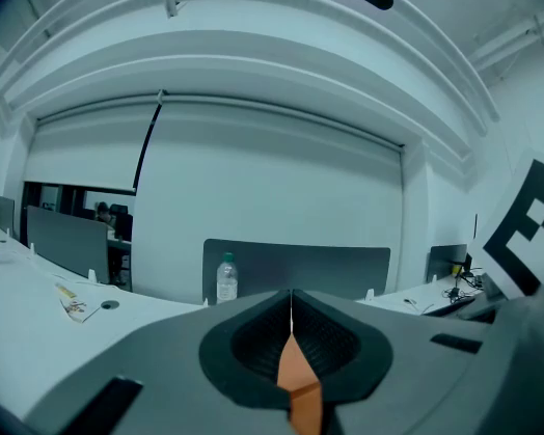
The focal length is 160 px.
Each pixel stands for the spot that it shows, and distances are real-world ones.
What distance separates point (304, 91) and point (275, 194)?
0.617m

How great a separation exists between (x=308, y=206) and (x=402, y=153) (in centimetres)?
96.2

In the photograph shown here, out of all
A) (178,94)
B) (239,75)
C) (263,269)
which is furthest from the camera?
(178,94)

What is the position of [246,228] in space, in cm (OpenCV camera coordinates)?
(-13.4, 6.1, 82.8)

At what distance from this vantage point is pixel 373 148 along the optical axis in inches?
37.30

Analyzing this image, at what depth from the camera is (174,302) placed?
0.527 metres

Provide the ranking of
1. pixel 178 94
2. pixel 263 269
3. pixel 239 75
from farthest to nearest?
pixel 178 94 > pixel 239 75 > pixel 263 269

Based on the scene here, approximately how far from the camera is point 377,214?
932 mm

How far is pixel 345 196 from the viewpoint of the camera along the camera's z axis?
0.904 metres

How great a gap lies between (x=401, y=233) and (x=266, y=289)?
107.7 cm

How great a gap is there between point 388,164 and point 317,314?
131.0cm

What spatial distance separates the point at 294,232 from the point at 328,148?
56.7cm

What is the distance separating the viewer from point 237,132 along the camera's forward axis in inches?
32.89

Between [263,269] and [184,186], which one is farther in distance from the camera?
[184,186]

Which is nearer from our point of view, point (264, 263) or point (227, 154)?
point (264, 263)

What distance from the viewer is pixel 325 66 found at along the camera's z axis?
0.675 m

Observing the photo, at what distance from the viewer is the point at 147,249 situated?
761 mm

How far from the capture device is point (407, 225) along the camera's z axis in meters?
0.919

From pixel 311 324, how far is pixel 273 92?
3.407ft

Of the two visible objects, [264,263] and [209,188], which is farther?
[209,188]

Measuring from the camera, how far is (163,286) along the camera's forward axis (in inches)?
30.10

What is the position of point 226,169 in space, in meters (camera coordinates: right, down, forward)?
(-0.248, -0.257, 0.824)

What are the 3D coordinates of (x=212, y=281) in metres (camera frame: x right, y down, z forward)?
(-0.213, 0.228, 0.528)
